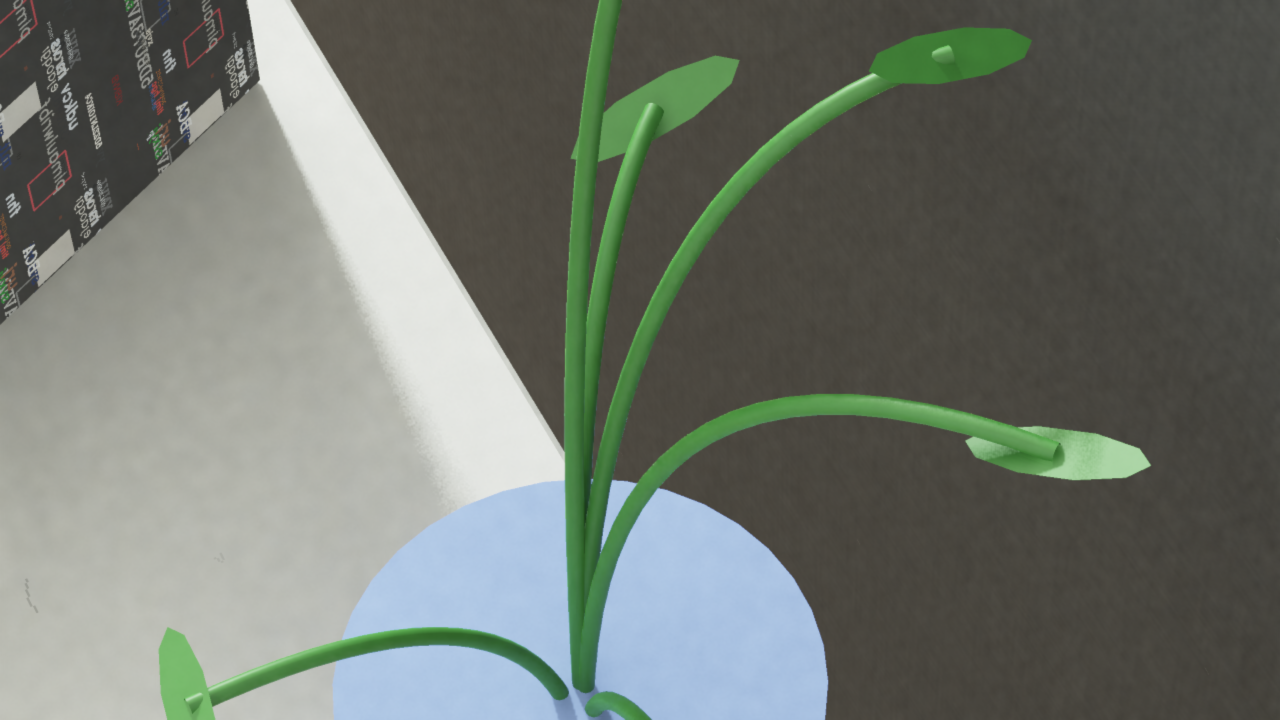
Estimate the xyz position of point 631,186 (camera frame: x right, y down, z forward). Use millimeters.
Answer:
(-2, -35, 793)

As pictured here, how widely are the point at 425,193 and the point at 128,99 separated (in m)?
0.717

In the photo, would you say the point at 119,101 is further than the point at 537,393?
No

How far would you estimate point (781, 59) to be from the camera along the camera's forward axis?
124.1 centimetres

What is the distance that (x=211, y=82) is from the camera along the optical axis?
1.091m

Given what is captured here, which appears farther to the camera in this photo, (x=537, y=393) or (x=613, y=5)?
(x=537, y=393)

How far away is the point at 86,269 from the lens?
1.075 metres

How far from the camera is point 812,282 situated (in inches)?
51.24

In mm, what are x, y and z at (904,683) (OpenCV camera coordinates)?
(92, 112, 1384)

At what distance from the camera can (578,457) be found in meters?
0.807

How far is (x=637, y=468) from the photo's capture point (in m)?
1.614

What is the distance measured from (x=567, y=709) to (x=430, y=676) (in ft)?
0.104

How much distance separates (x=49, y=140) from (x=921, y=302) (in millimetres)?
296

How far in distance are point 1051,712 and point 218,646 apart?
0.341 meters

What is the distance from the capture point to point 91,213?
42.25 inches

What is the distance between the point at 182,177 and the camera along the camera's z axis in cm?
109.3

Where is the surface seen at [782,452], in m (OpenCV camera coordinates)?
(0.050, 0.033, 1.411)

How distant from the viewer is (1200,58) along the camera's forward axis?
0.951 meters

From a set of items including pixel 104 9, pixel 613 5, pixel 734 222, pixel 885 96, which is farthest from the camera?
pixel 734 222

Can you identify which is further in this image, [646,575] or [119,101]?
[119,101]

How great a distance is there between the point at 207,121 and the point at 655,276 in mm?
398

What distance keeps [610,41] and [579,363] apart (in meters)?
0.093

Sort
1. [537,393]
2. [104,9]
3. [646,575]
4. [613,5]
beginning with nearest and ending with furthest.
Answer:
[613,5], [646,575], [104,9], [537,393]
